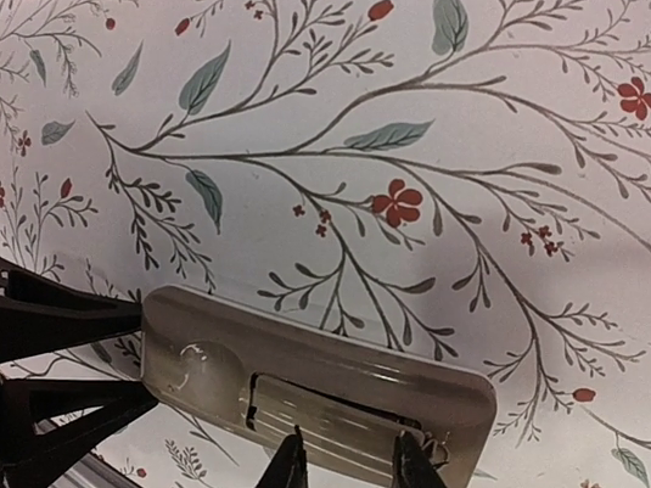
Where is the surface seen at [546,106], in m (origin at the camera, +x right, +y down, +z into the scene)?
(0.068, -0.043, 0.111)

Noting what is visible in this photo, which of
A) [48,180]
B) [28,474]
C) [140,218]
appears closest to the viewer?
[28,474]

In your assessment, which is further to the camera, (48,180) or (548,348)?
(48,180)

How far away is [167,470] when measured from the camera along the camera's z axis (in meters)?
0.182

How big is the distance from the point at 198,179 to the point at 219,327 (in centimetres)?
5.8

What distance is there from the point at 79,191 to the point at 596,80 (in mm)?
220

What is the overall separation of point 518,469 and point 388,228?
10.1 cm

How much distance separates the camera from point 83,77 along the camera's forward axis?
17.2 cm

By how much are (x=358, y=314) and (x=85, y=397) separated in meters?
0.133

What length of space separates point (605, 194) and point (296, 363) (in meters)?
0.110

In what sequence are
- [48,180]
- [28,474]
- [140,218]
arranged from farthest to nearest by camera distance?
[48,180] > [140,218] > [28,474]

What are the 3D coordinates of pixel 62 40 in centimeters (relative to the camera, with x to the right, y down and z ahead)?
(-14.4, -10.9, 17.7)

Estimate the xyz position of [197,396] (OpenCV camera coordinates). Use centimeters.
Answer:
(-4.6, 5.5, 13.8)

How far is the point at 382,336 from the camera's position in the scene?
13.7cm

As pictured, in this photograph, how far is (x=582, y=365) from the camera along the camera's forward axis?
0.115 m

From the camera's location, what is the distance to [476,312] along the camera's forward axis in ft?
0.412

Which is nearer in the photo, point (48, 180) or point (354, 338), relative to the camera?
point (354, 338)

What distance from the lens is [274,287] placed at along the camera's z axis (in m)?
0.148

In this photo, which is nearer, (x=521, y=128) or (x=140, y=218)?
(x=521, y=128)

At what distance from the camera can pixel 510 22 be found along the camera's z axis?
0.111m

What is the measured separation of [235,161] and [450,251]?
0.269 ft

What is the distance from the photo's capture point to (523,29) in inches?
4.33

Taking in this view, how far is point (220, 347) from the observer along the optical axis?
0.133 meters
